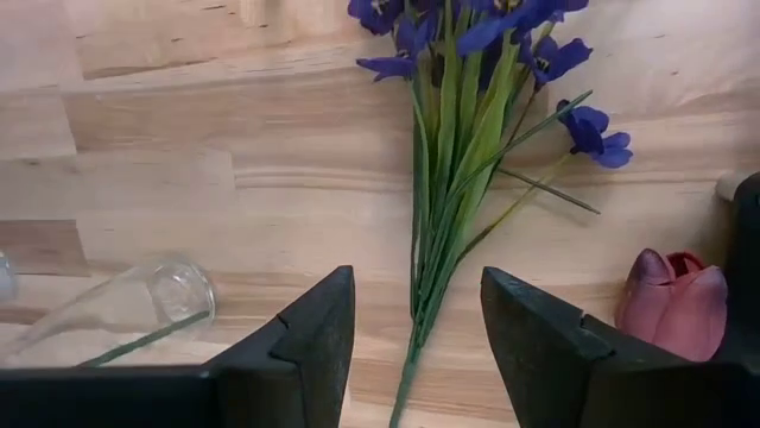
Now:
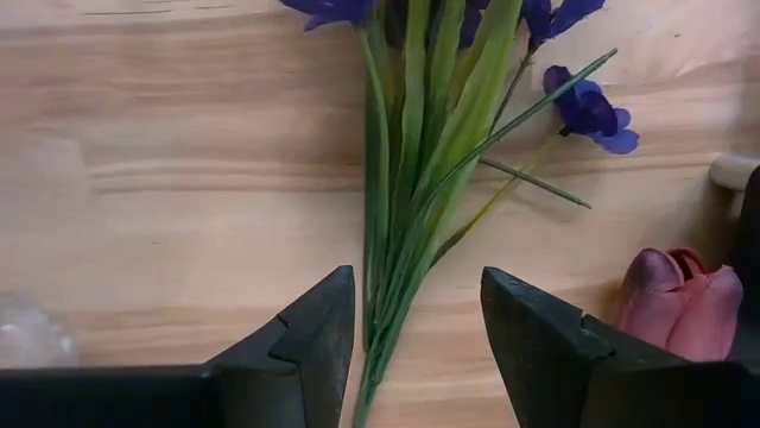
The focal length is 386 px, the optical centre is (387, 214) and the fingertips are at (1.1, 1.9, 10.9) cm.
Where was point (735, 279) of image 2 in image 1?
[720, 278]
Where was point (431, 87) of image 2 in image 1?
[460, 118]
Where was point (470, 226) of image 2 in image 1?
[496, 224]
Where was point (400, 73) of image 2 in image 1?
[439, 108]
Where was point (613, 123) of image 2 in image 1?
[599, 143]
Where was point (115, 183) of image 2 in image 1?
[250, 181]
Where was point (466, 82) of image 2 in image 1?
[484, 114]
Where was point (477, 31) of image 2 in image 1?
[491, 79]
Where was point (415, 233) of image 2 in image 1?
[446, 223]
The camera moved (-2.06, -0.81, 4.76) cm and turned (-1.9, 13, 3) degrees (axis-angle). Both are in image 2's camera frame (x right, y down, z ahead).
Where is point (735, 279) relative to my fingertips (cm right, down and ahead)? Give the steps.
Match in image 1: (720, 278)
Lens distortion: small
Without the rotation = (720, 278) rotated by (1.9, -13, -3) degrees = (592, 244)
Shift in x = 592 - 735 = -143 px
Pixels from centre = 592 - 387 = 205 px
Depth = (focal length * move right - pixels from centre * move ahead) / shift = (386 * (-2.06) - 205 * 4.76) / (-143) = (-795.16 - 975.8) / (-143) = -1770.96 / (-143) = 12.4 cm
Right of the camera ~ 11.3 cm
Down from the camera ~ 2.2 cm
Offset = (right, down, depth) - fingertips = (11.3, 2.2, 12.4) - (1.1, 1.9, 10.9) = (10.2, 0.3, 1.5) cm
Between the fingers? no
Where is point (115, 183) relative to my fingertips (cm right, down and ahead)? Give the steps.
Match in image 1: (250, 181)
Lens distortion: small, but the point shifts too little to triangulate reliably
Depth ~ 15.0 cm
Right of the camera = (x - centre x) * depth / focal length = (115 - 387) * 15.0 / 386 = -10.6 cm
Down from the camera = (y - centre y) * depth / focal length = (183 - 214) * 15.0 / 386 = -1.2 cm
Offset = (right, down, depth) - fingertips = (-10.6, -1.2, 15.0) - (1.1, 1.9, 10.9) = (-11.7, -3.1, 4.1) cm
Between the fingers? no
